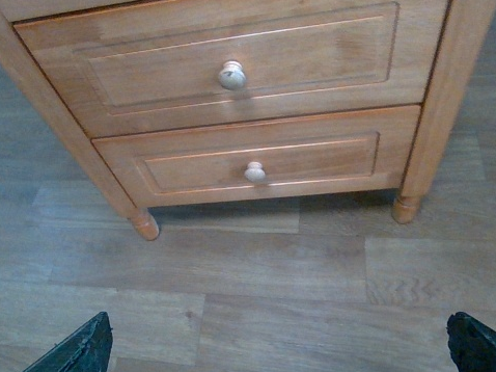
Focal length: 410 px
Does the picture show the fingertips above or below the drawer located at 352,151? Below
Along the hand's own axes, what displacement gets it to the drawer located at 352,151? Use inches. 4.8 inches right, then 3.6 inches down, then 15.2 inches forward
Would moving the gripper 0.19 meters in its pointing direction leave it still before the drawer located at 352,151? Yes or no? Yes
